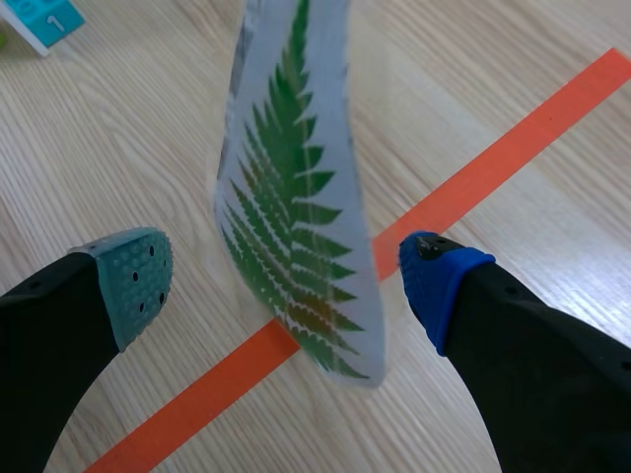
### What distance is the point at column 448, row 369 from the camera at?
Looks like 0.183 meters.

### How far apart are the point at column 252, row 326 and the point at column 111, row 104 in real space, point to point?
I'd say 0.174 meters.

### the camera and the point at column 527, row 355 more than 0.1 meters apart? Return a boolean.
false

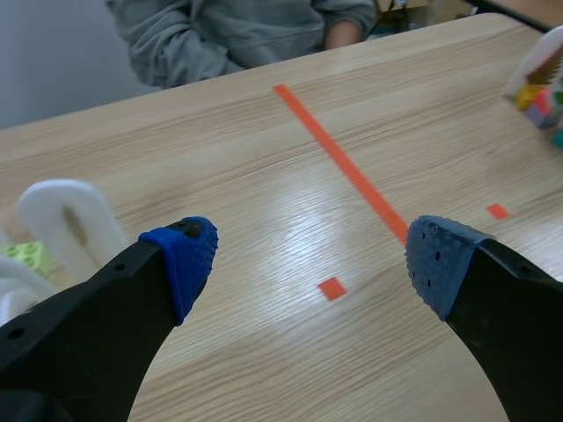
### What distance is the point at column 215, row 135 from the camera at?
Looks like 0.460 meters.

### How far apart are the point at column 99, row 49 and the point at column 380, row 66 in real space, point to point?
I'd say 0.742 meters.

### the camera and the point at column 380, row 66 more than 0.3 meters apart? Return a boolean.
true

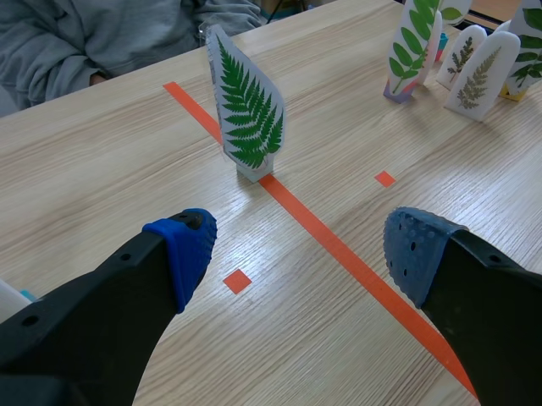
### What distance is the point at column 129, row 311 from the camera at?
Looks like 0.084 meters.

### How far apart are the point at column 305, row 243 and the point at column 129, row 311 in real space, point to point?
I'd say 0.275 meters.

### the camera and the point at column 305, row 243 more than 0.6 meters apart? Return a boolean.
false

